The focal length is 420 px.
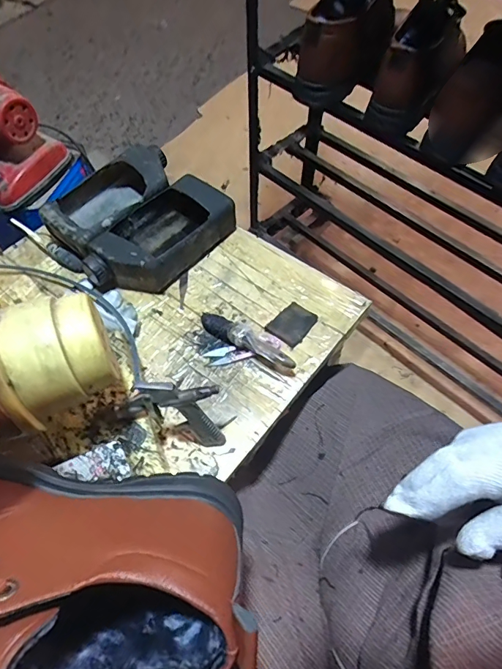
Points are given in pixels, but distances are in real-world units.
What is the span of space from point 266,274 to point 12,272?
15.10 inches

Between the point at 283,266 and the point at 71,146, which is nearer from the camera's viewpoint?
the point at 283,266

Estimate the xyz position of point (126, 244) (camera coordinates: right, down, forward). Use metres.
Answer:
(-0.175, -0.126, 0.592)

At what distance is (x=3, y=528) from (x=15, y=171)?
0.897 meters

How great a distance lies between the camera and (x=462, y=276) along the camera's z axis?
1.228m

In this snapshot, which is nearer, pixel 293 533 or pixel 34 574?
pixel 34 574

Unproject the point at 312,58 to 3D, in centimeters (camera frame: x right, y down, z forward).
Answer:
(9.8, -44.3, 67.6)

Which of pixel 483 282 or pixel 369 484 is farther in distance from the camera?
pixel 483 282

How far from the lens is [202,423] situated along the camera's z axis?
0.466m

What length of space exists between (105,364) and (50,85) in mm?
1985

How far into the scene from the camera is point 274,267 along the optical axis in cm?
63.9

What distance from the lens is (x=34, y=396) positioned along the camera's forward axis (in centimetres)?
34.2

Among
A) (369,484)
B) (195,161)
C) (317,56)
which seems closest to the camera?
(369,484)

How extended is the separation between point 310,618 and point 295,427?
224mm

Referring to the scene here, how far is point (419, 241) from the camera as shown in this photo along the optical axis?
4.159ft

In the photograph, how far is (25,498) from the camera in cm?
28.7

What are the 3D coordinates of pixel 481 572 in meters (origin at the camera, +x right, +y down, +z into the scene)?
(0.175, 0.180, 0.318)

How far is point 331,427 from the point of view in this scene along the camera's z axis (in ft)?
1.831

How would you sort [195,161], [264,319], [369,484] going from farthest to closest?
1. [195,161]
2. [264,319]
3. [369,484]

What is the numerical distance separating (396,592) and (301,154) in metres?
0.956

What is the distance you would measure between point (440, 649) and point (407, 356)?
922mm

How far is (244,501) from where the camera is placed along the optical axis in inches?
21.73

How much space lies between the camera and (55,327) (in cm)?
34.4
